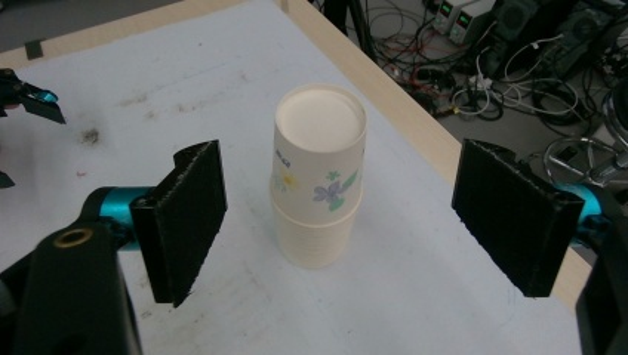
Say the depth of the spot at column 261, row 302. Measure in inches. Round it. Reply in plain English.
The camera is separated from the spot at column 261, row 302 by 12 in.

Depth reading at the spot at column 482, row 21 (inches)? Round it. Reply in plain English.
The spot at column 482, row 21 lies at roughly 57 in from the camera.

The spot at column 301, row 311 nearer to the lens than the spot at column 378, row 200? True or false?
true

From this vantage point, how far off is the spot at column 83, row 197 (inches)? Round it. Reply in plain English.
From the viewpoint of this photo, the spot at column 83, row 197 is 14 in away.

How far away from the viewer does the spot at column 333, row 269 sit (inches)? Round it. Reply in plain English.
The camera sees the spot at column 333, row 269 at a depth of 13 in.

